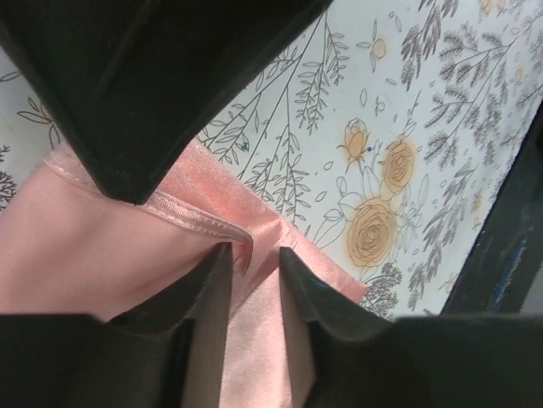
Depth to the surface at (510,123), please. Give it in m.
About 0.276 meters

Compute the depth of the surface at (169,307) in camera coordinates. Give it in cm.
About 8.2 centimeters

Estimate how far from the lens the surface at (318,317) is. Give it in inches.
About 3.0 inches

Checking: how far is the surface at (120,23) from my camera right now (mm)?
About 65 millimeters

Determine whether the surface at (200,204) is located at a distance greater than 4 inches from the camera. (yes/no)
Yes

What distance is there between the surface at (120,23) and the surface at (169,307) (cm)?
About 5.9 centimeters

